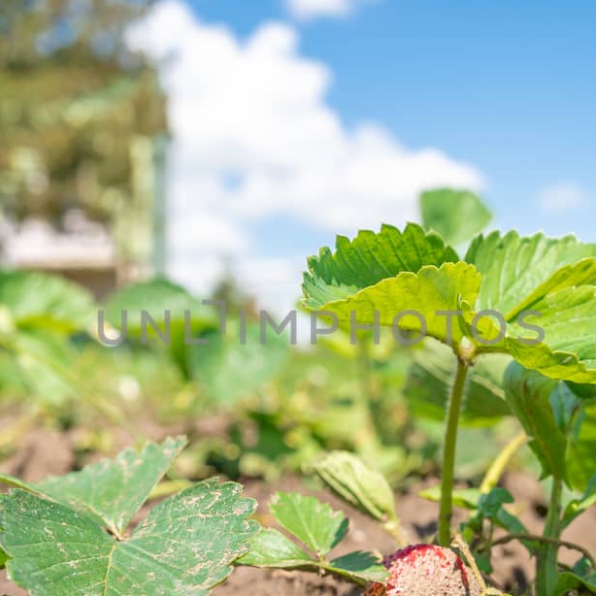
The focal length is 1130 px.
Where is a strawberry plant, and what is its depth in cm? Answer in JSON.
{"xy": [535, 379], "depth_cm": 26.0}
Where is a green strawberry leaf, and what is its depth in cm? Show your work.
Position in the image: (119, 558)
Edge pixels: (11, 561), (252, 540)
Size in pixels = √((252 − 11)² + (561 − 540)²) = 242 px
Real size ≈ 5.2 cm
Distance from the camera = focal length × real size / size in pixels = 1130 × 5.2 / 242 = 24.3 cm
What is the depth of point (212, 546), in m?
0.25
